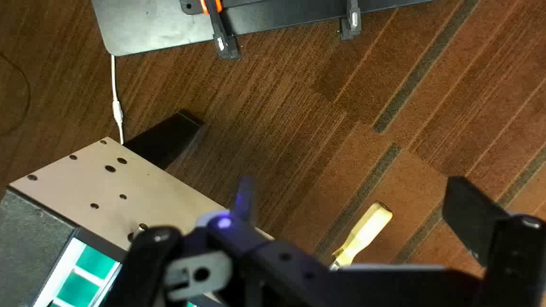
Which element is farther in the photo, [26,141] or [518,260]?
[26,141]

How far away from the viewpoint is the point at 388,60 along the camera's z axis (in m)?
1.179

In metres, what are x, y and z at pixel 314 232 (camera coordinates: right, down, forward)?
(0.165, 0.317, 1.397)

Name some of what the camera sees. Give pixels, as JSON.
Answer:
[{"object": "yellow wooden foosball handle", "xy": [363, 230]}]

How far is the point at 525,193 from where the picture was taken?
4.098 ft

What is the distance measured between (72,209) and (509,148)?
1.322 meters

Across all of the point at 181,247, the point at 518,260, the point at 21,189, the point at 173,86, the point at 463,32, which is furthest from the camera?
the point at 173,86

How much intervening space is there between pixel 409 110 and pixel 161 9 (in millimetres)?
929

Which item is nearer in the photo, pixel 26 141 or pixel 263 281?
pixel 263 281

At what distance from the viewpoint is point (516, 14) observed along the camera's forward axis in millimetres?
1081

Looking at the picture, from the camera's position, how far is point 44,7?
1294 millimetres

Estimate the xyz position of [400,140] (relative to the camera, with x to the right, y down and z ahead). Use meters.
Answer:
(0.462, -0.046, 1.252)

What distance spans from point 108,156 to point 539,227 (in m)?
0.708

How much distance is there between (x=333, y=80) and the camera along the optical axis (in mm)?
1222

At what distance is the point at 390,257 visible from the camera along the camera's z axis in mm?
1392

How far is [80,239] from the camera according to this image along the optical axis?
54.9 cm

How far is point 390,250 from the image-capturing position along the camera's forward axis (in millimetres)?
1383

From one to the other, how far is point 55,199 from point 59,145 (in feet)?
3.458
